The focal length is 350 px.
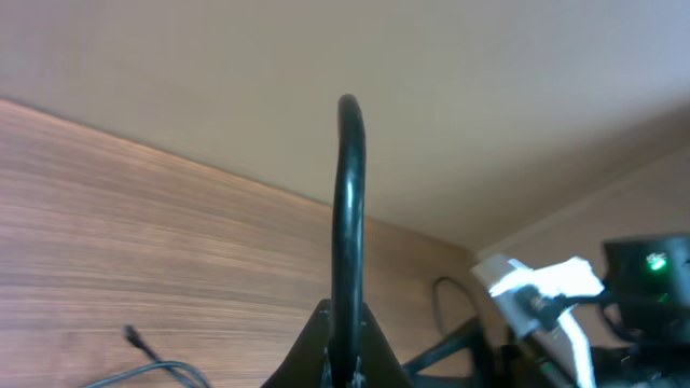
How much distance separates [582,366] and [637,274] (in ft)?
0.226

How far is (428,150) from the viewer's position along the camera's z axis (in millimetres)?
662

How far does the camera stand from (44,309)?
0.355 meters

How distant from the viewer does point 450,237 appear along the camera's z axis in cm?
95.9

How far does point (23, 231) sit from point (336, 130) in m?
0.423

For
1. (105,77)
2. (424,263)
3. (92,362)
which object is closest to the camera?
(92,362)

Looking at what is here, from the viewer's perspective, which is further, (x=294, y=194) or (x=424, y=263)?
(x=424, y=263)

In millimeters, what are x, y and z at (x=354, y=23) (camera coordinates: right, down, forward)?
(11, -219, 445)

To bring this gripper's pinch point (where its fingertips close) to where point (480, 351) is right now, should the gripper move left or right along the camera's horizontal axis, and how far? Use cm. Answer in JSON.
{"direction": "right", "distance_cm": 10.7}

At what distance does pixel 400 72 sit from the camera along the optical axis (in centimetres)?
51.4

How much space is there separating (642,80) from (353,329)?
784 mm

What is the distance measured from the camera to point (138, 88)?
0.467 metres

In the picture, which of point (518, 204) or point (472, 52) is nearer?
point (472, 52)

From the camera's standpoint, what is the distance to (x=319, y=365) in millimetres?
61

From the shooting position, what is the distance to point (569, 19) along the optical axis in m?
0.492

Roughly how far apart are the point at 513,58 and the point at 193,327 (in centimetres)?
58.9

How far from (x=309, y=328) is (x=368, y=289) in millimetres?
626

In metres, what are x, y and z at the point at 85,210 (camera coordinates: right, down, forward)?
(-0.325, 0.020, 0.432)

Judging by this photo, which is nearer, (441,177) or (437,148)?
(437,148)

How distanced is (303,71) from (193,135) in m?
0.203

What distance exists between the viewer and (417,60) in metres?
0.504

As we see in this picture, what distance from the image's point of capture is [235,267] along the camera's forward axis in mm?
522

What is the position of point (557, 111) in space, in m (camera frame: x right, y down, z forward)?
(0.387, -0.152, 0.633)

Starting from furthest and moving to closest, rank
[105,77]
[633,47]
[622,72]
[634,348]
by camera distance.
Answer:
[622,72]
[633,47]
[105,77]
[634,348]

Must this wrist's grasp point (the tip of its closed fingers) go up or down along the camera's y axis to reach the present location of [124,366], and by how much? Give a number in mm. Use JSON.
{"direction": "down", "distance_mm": 151}

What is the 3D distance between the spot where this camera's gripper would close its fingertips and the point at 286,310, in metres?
0.474

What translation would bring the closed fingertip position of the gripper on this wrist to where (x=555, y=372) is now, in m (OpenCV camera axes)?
(0.123, 0.069, 0.105)
